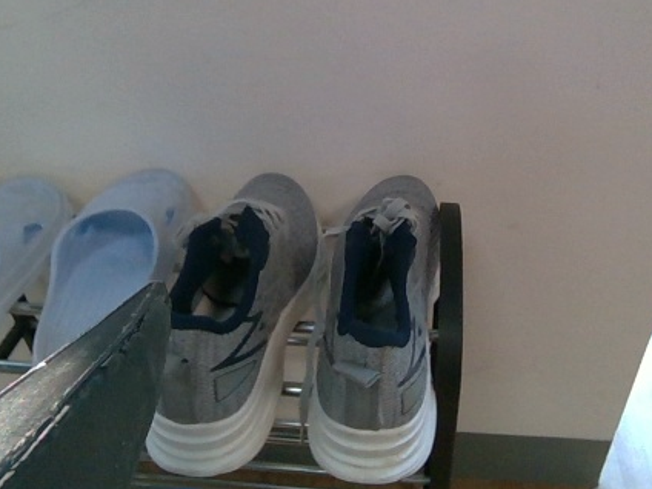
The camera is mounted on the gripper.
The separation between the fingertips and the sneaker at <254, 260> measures 0.345 m.
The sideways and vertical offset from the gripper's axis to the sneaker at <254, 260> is 0.094 m to the left and 0.202 m down.
